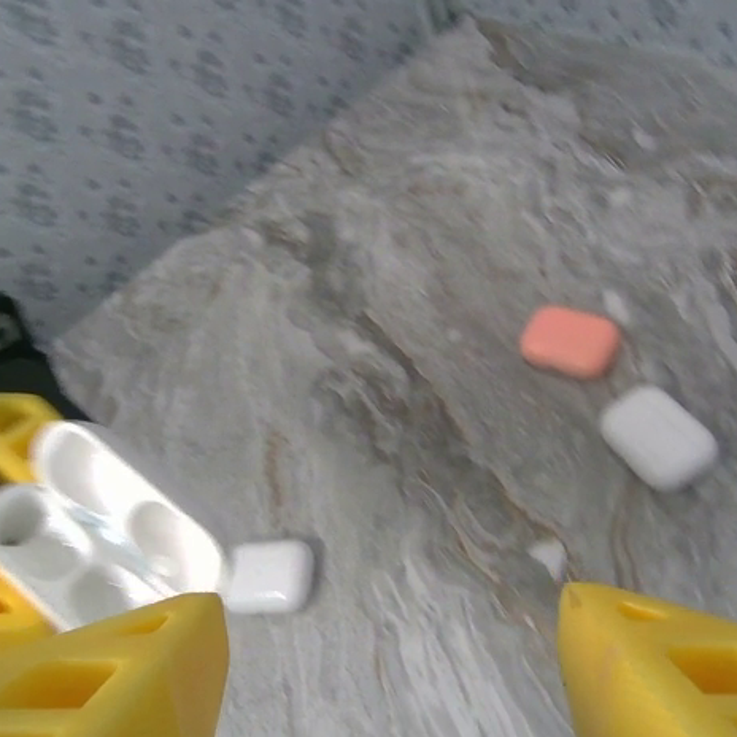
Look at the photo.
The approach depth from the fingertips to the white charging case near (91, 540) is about 52mm.
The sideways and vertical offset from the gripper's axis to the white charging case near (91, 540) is 74mm left and 29mm down.
